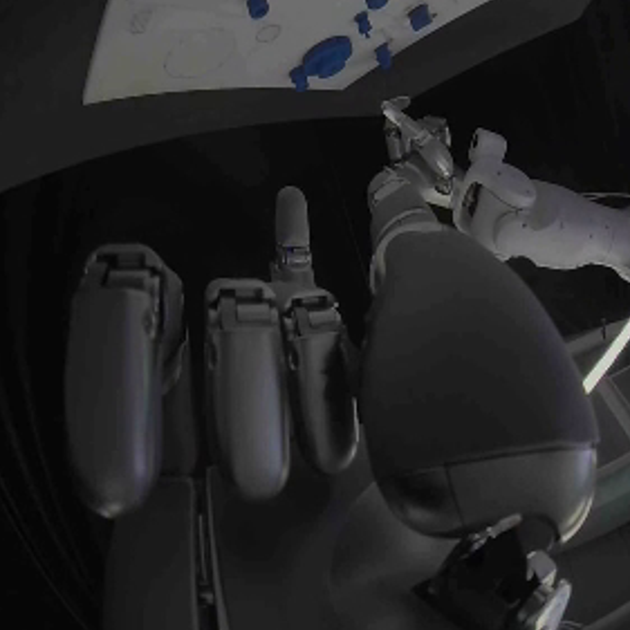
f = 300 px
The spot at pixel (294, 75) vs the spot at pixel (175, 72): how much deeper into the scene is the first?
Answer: 92 mm.
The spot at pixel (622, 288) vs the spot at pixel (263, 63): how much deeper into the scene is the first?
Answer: 608 mm.
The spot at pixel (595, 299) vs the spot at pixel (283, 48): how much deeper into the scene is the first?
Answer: 699 mm.
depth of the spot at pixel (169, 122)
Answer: 300 mm.
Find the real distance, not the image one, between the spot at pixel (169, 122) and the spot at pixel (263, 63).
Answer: 124 mm.
